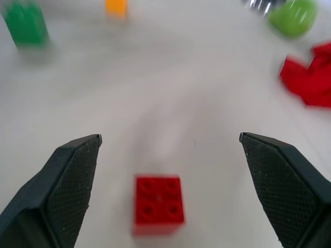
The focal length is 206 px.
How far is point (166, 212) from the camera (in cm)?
12.7
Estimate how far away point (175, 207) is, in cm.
13.0
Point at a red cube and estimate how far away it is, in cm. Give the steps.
Pixel: (158, 203)
Edges: (133, 205), (183, 205)
Size in the image = 183 − 133 = 50 px
True size ≈ 3.1 cm
Distance from the camera = focal length × true size ÷ size in the image = 206 × 3.1 ÷ 50 = 12.8 cm
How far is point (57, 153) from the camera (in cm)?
7.2
